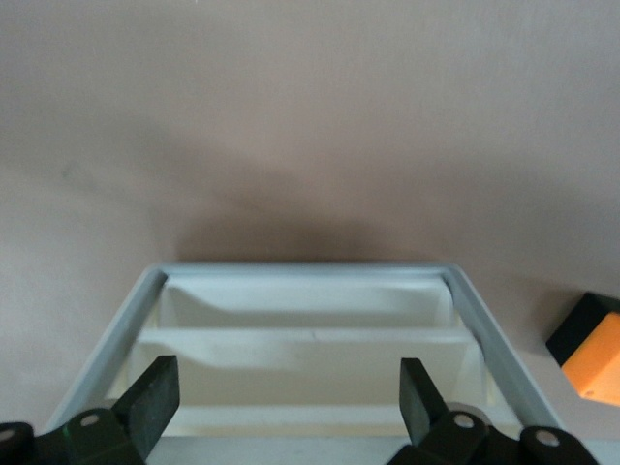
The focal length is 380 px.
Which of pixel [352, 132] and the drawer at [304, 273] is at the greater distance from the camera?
the drawer at [304, 273]
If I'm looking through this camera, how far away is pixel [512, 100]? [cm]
27.6cm
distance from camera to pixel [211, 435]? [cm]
21.4cm
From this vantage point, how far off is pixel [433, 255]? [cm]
34.4cm
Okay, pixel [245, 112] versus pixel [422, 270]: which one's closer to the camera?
pixel [245, 112]
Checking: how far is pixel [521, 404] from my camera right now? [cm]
22.8cm
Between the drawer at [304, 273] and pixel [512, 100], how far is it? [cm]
21.4cm
